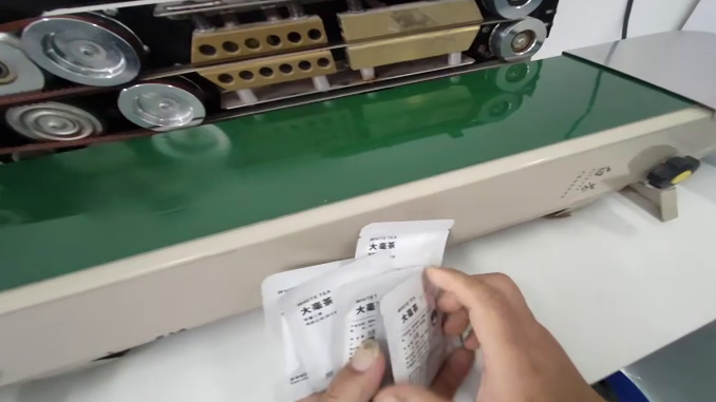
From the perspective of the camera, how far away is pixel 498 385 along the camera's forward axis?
0.159 metres

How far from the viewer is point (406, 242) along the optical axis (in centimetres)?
20.1

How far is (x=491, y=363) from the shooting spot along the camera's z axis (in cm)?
16.3

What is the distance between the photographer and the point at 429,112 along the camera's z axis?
0.323m

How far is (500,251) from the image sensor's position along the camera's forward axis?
0.288 m

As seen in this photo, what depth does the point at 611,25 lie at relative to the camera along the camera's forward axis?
1.586ft

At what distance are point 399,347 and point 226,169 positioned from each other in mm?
240

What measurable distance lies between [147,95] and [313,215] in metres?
0.182

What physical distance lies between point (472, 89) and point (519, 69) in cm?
5.3

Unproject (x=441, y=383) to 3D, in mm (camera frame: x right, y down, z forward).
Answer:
(54, 152, 219)

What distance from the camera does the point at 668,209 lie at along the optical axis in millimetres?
248

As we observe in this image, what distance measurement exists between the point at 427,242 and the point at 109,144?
0.252m

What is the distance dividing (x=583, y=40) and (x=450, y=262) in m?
0.575

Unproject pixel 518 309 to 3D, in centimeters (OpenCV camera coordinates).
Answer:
(9.0, 8.0, 18.1)

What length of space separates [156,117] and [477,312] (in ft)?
0.884

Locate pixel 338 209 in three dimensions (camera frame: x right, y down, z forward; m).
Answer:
(-0.009, 0.006, 0.177)

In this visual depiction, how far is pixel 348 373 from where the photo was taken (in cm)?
17.8

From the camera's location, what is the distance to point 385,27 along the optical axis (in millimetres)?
236
